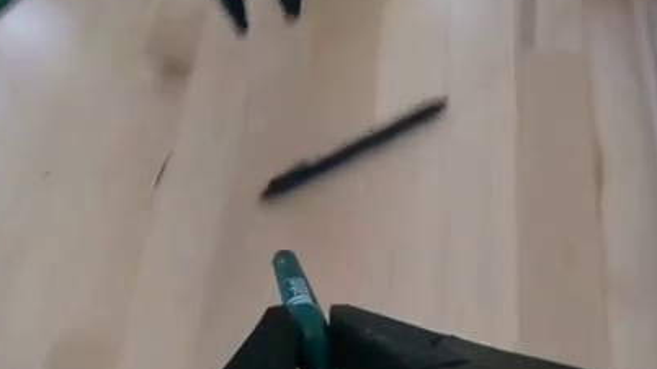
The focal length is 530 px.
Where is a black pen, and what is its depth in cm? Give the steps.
Location: (309, 168)
Opposite edges: (262, 194), (447, 100)
Apparent span = √((447 − 262)² + (194 − 100)²) = 208 px
Real span ≈ 14.5 cm
Depth = focal length × real span / apparent span = 530 × 14.5 / 208 = 36.9 cm
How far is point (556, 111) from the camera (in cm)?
35.3
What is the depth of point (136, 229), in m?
0.36
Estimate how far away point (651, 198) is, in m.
0.32
